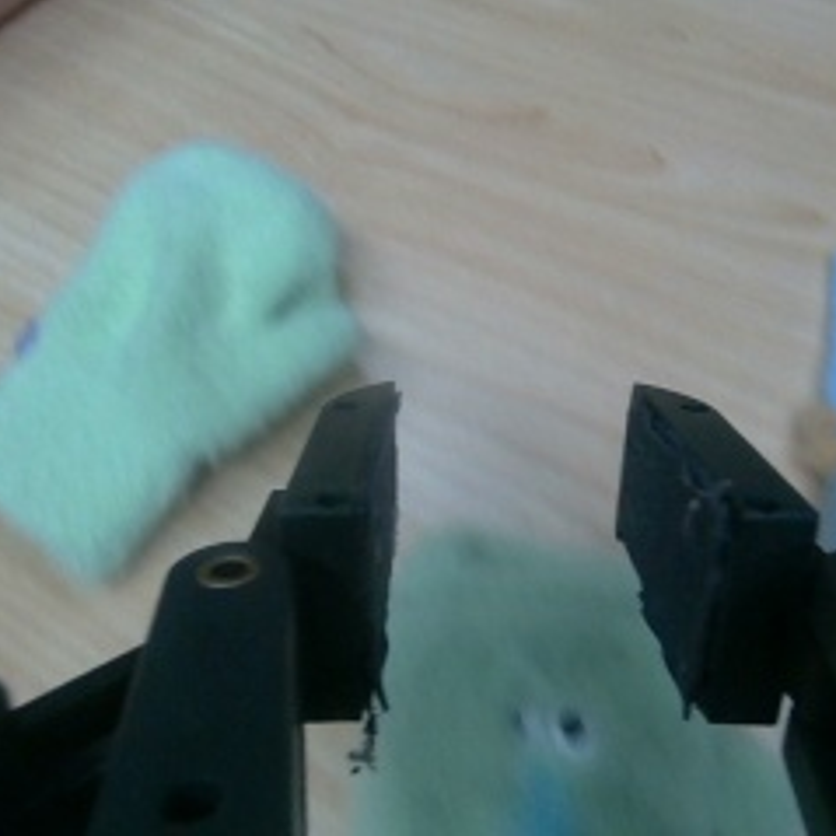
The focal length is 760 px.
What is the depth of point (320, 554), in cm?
7.3
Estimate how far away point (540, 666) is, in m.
0.162
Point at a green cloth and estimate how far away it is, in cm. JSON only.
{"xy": [197, 323], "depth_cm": 18.5}
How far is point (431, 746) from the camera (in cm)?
15.5
